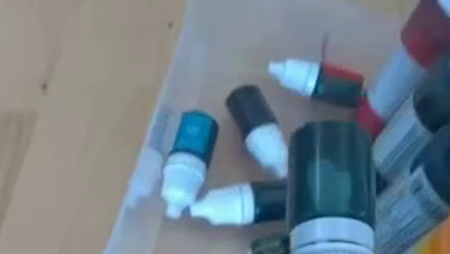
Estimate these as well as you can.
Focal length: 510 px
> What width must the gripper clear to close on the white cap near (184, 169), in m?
In reality, the white cap near (184, 169) is 0.015 m wide.
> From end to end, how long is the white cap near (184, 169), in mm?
Physically, the white cap near (184, 169) is about 26 mm in length.
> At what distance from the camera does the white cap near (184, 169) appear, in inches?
The distance from the camera to the white cap near (184, 169) is 8.3 in.
